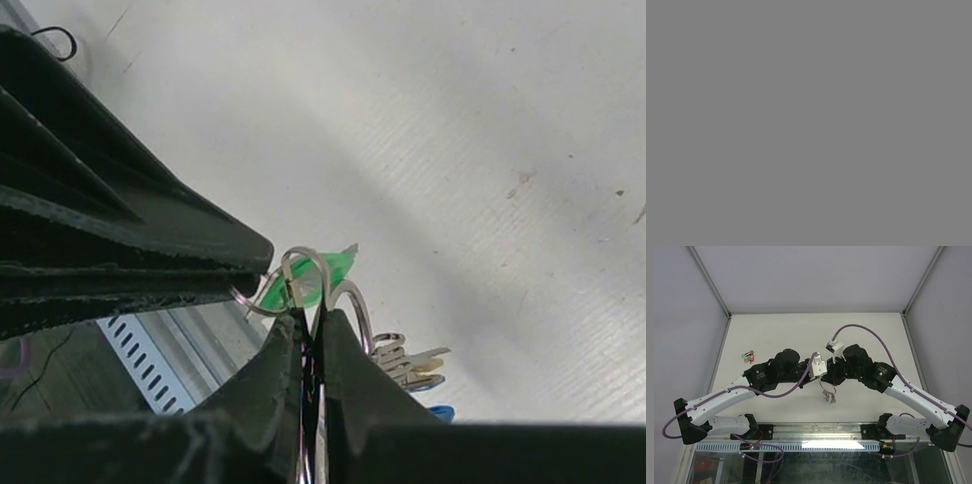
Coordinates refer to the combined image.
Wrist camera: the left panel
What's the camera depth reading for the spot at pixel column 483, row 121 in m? 0.350 m.
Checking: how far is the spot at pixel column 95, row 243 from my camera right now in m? 0.100 m.
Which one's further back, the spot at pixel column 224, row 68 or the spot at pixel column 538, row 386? The spot at pixel column 224, row 68.
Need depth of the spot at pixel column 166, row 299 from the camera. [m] 0.118 m.
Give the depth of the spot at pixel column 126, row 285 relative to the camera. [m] 0.110 m.
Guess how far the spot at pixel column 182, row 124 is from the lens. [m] 0.444 m.
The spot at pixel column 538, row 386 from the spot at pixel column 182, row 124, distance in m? 0.327 m.
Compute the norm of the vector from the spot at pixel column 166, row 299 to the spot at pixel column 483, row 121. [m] 0.283 m.
